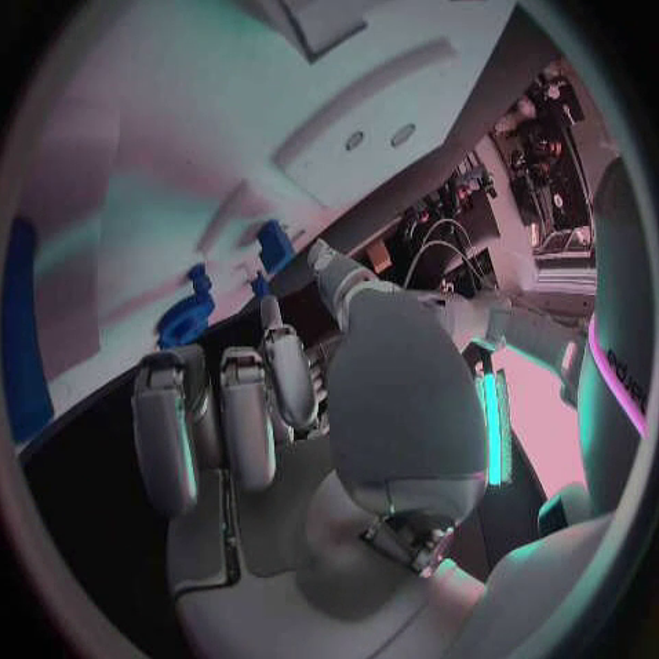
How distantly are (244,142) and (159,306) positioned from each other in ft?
0.40

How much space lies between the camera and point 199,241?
3.60 inches

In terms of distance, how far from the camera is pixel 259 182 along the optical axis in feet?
0.28

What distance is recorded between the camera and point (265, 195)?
0.322 ft

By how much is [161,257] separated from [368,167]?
0.518 feet

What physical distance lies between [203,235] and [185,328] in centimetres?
10.1

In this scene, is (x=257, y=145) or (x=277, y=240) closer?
(x=257, y=145)

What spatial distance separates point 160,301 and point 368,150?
0.18 m

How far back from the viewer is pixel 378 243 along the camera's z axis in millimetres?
1966

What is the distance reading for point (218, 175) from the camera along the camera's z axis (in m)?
0.06

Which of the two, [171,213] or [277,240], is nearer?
[171,213]

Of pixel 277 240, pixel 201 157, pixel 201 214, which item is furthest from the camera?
pixel 277 240

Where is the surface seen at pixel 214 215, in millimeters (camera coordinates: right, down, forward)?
(-63, -50, 83)

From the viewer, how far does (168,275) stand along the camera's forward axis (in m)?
0.09

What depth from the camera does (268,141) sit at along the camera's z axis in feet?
0.21

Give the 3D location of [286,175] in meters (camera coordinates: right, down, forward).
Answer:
(-0.025, -0.073, 0.094)

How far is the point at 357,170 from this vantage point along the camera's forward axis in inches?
5.03

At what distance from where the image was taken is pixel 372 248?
78.23 inches

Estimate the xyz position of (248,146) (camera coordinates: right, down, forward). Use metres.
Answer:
(-0.034, -0.063, 0.061)

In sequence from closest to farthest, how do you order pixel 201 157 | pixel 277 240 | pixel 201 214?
pixel 201 157 → pixel 201 214 → pixel 277 240

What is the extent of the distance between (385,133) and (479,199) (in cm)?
165.3

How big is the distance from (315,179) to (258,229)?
0.169 ft

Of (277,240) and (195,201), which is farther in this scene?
(277,240)
